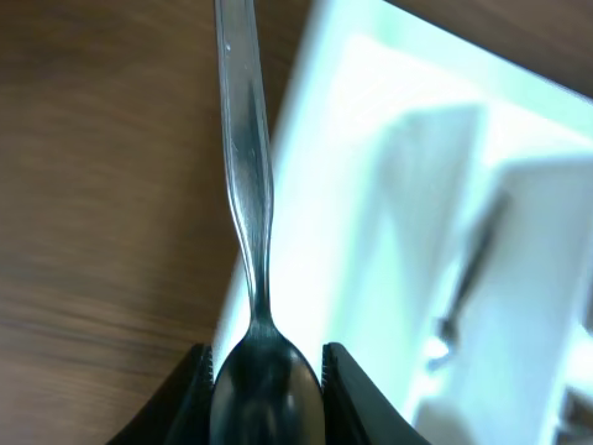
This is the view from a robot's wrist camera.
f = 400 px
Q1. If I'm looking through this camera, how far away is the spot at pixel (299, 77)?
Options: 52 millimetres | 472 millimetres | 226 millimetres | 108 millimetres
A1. 226 millimetres

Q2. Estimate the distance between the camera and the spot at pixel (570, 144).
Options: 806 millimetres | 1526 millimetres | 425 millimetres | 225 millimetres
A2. 225 millimetres

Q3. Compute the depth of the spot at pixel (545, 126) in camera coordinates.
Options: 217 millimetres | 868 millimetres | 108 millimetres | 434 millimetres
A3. 217 millimetres

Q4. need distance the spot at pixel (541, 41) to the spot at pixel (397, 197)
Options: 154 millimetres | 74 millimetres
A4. 154 millimetres

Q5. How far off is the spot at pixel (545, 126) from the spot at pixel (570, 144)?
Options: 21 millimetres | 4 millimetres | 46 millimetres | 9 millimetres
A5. 21 millimetres

